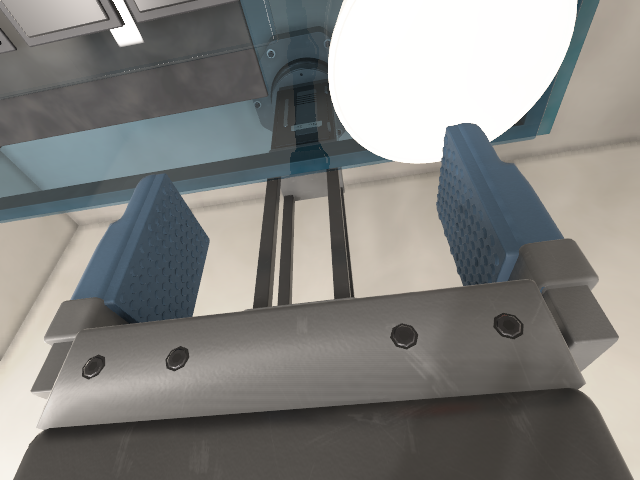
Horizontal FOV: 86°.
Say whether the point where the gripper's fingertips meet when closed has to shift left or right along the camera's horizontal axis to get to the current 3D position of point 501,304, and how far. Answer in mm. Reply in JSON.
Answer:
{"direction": "right", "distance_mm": 36}

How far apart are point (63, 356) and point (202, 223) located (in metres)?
1.518

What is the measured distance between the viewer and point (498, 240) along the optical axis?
0.263 ft

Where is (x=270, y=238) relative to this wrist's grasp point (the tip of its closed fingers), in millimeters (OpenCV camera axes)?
(-91, 15, 532)

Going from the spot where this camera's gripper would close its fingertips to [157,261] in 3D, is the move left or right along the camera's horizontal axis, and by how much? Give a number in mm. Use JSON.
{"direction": "left", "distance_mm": 47}

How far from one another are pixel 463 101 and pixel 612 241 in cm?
108.3

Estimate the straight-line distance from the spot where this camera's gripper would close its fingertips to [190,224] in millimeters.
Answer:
48

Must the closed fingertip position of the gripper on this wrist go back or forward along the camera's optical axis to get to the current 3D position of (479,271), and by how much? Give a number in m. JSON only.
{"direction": "back", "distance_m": 0.036}

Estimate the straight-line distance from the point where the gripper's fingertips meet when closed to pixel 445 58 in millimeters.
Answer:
311

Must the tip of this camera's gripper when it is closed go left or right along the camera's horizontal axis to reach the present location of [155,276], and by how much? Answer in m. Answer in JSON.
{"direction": "left", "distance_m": 0.047}

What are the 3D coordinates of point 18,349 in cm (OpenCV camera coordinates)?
(-109.8, 39.9, 126.1)

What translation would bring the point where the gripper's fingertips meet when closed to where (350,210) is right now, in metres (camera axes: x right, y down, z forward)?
(0.129, -0.102, 1.286)

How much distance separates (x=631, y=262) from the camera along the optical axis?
1064mm

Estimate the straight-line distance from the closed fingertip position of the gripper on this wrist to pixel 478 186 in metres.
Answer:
0.060

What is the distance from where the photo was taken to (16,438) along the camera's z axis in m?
1.049

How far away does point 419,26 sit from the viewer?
333 millimetres

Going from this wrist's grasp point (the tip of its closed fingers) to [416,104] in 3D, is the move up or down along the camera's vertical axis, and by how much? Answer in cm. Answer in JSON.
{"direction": "up", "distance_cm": 13.6}

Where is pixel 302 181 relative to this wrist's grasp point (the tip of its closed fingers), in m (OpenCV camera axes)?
(-0.042, -0.135, 0.779)

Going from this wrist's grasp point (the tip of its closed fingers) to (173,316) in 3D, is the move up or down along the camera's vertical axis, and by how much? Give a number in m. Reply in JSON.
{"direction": "down", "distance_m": 0.044}

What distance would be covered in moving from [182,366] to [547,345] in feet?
0.211
